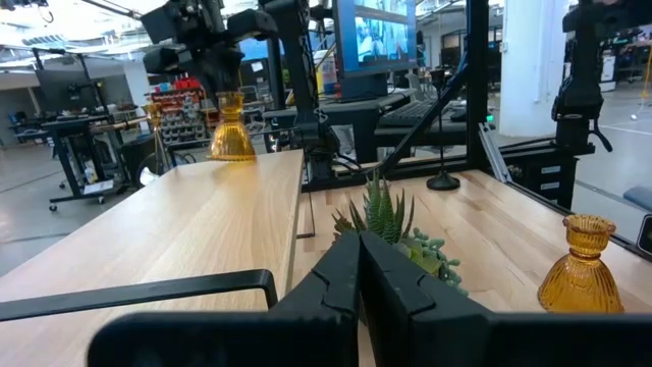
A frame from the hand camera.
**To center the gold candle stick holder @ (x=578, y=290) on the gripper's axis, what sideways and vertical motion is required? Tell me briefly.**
Move 8.5 inches right and 5.3 inches down.

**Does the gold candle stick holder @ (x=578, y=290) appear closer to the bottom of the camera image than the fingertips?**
Yes.

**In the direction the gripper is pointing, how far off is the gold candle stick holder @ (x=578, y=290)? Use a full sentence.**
The gold candle stick holder @ (x=578, y=290) lies ahead of the gripper tips, along the gripper axis, by 6.0 inches.

